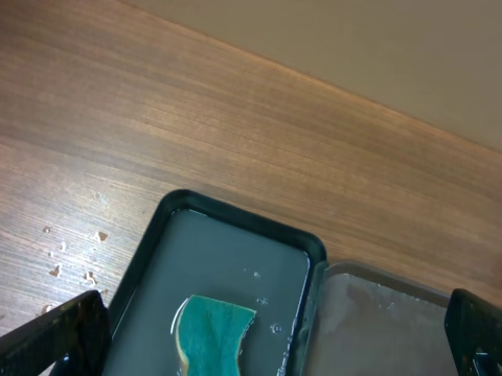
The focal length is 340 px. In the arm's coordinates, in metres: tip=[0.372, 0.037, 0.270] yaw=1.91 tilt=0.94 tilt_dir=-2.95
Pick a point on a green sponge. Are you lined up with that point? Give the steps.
Green sponge: at (212, 320)
Where the gripper would land if lowered straight down: (219, 345)
Gap right in the picture: about -0.009 m
Gap up in the picture: about 0.023 m
Picture right, in the arm's axes = (cos(yaw), sin(yaw)) = (cos(1.91), sin(1.91)) = (-0.333, 0.943)
Picture up, in the arm's axes = (-sin(yaw), cos(yaw)) = (-0.943, -0.333)
Move = gap right * picture right + gap up * picture up = -0.009 * (-0.333, 0.943) + 0.023 * (-0.943, -0.333) = (-0.019, -0.016) m
Target = tip + move = (0.372, 0.037) + (-0.019, -0.016) = (0.353, 0.021) m
Length of the move = sqrt((-0.019)^2 + (-0.016)^2) = 0.025 m
Lined up (within 0.02 m)? 0.025 >= 0.02, so no
